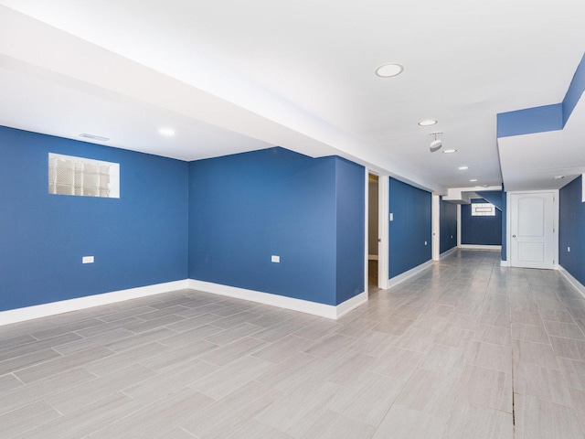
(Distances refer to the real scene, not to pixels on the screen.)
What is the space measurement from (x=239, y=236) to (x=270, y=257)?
0.74 meters

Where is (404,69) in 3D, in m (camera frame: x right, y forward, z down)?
(0.81, 2.30, -1.08)

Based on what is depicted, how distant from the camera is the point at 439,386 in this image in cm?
248

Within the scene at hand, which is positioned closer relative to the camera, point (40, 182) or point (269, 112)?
point (269, 112)

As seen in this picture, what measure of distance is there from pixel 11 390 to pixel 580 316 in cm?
623

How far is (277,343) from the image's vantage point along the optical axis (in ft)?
10.9

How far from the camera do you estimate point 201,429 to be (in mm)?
1959

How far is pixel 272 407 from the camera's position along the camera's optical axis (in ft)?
7.20

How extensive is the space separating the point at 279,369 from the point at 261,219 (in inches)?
103

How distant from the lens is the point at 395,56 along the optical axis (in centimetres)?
213

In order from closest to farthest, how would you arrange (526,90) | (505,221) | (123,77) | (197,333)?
(123,77)
(526,90)
(197,333)
(505,221)

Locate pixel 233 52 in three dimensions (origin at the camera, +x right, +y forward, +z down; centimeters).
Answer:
(-39, 210, -110)

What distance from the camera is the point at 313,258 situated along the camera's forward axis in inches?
173

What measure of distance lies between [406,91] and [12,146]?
4.57 metres

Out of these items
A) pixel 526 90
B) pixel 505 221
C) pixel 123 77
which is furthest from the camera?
pixel 505 221

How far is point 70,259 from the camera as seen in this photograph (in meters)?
4.44

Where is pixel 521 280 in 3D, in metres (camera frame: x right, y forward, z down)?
(4.95, 6.90, 1.31)

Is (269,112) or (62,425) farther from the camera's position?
(269,112)

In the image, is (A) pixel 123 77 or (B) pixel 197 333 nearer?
(A) pixel 123 77

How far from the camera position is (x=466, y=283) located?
6625 mm

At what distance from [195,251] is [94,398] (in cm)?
369

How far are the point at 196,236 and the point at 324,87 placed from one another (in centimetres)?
405

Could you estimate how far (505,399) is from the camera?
2297 millimetres
